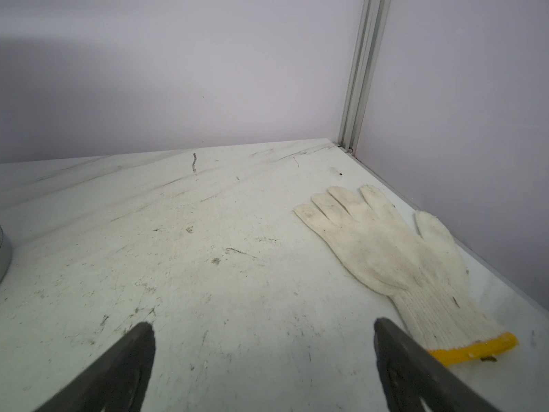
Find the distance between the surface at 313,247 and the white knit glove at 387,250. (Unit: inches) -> 2.9 inches
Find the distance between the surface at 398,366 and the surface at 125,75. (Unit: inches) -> 18.5 inches
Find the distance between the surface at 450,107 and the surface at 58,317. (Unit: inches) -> 18.8 inches
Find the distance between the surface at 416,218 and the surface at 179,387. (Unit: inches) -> 11.2 inches
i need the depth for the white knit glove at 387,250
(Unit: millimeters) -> 244 millimeters
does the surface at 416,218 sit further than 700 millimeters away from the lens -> no
